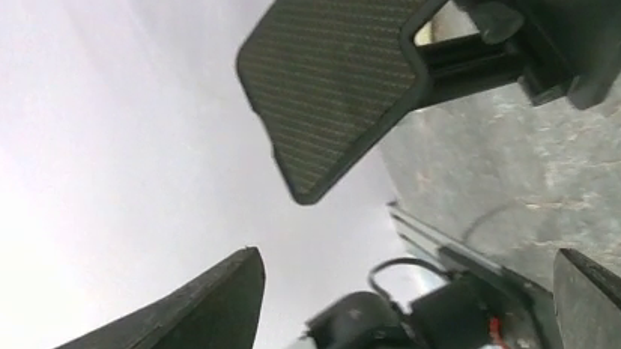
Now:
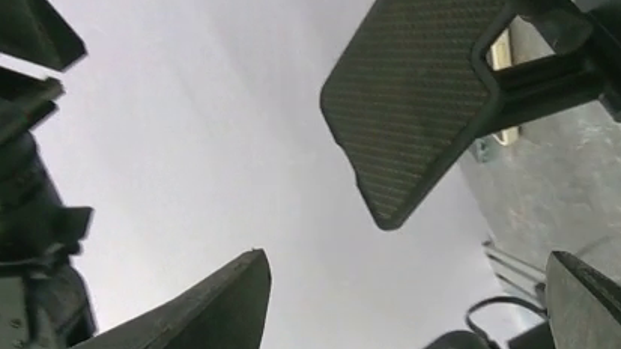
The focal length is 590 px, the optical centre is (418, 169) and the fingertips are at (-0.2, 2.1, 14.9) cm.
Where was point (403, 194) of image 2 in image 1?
[323, 170]
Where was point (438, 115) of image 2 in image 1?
[363, 93]
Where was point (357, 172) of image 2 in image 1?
[274, 143]
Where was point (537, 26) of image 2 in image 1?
[471, 15]
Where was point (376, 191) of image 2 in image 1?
[294, 165]
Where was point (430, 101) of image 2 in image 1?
[355, 78]
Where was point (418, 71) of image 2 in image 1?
[344, 45]
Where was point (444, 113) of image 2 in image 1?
[369, 92]
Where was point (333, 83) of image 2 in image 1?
[251, 47]
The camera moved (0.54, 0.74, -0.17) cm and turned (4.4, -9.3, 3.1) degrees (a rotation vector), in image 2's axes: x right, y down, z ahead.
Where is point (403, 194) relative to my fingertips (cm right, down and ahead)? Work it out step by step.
Match in image 1: (323, 170)
Lens distortion: small
With the camera's turn undone = (323, 170) rotated by (-4.4, 9.3, -3.1) degrees = (421, 218)
Disparity in y = 218 - 194 = 24 px
Pixels from centre = 218 - 169 = 49 px
Depth = (focal length · move down - pixels from centre · move ahead) / disparity = (590 · 0.74 - 49 · (-0.17)) / 24 = (436.6 - (-8.33)) / 24 = 444.93 / 24 = 18.5 cm
Right of the camera = (x - centre x) · depth / focal length = (403 - 418) · 18.5 / 590 = -0.5 cm
Down from the camera = (y - centre y) · depth / focal length = (194 - 169) · 18.5 / 590 = 0.8 cm
Offset = (right, down, depth) - fingertips = (-0.5, 0.8, 18.5) - (-0.2, 2.1, 14.9) = (-0.3, -1.3, 3.6) cm
Is that point where the fingertips would close? no
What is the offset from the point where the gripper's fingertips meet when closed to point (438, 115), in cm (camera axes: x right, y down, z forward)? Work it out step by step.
Match in image 1: (363, 93)
Lens distortion: small
With the camera's turn undone = (363, 93) rotated by (-4.4, 9.3, -3.1) degrees = (456, 139)
Disparity in y = 139 - 115 = 24 px
Pixels from centre = 139 - 169 = -30 px
Depth = (focal length · move down - pixels from centre · move ahead) / disparity = (590 · 0.74 - (-30) · (-0.17)) / 24 = (436.6 - 5.1) / 24 = 431.5 / 24 = 18.0 cm
Right of the camera = (x - centre x) · depth / focal length = (438 - 418) · 18.0 / 590 = 0.6 cm
Down from the camera = (y - centre y) · depth / focal length = (115 - 169) · 18.0 / 590 = -1.6 cm
Offset = (right, down, depth) - fingertips = (0.6, -1.6, 18.0) - (-0.2, 2.1, 14.9) = (0.8, -3.7, 3.1) cm
Is that point where the fingertips would close? no
